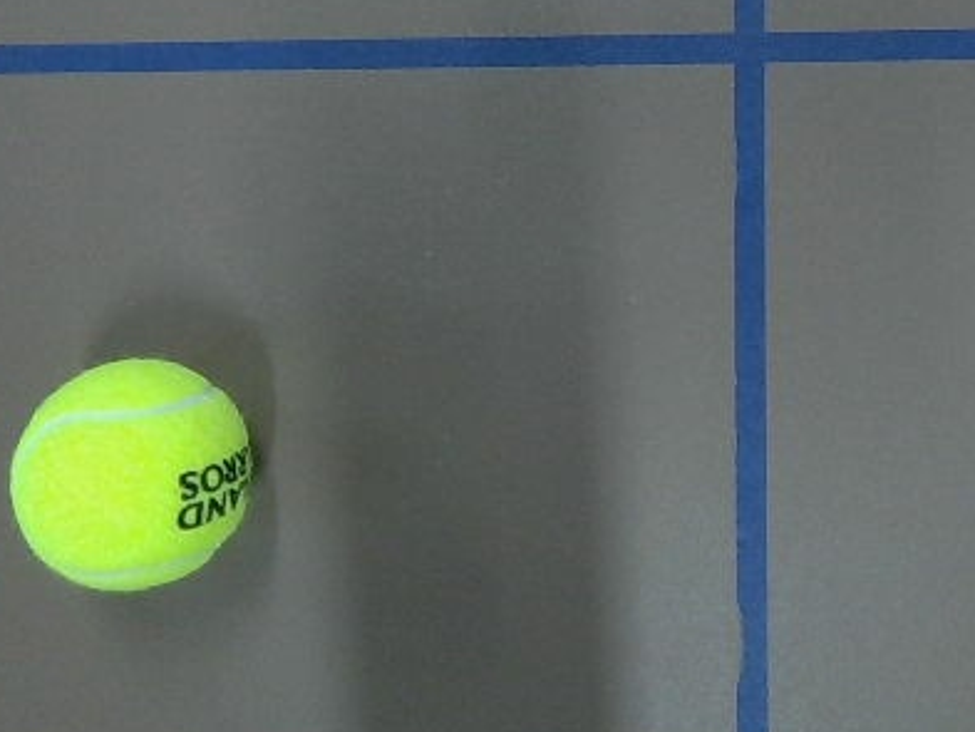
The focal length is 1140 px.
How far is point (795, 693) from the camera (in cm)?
37.2
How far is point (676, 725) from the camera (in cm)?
37.4
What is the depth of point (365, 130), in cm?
38.8
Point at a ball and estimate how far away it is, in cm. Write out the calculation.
Pixel: (135, 455)
Edge pixels: (132, 361), (132, 589)
Size in pixels = 589 - 361 = 228 px
Physical size ≈ 6.6 cm
Depth = focal length · physical size / size in pixels = 1140 · 6.6 / 228 = 33.0 cm
